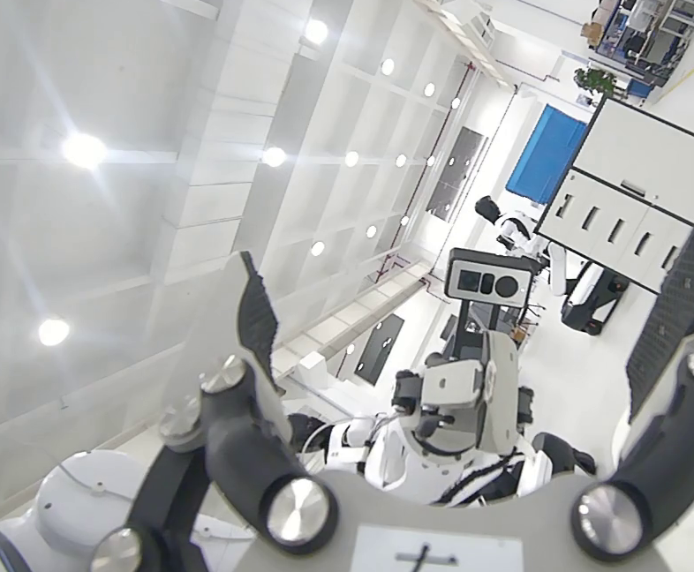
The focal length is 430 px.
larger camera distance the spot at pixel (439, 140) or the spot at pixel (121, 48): the spot at pixel (439, 140)
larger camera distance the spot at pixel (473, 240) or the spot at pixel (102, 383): the spot at pixel (473, 240)
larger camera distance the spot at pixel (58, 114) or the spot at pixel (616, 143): the spot at pixel (58, 114)
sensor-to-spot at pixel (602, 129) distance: 1.58 meters
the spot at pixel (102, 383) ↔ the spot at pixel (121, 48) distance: 3.31 meters
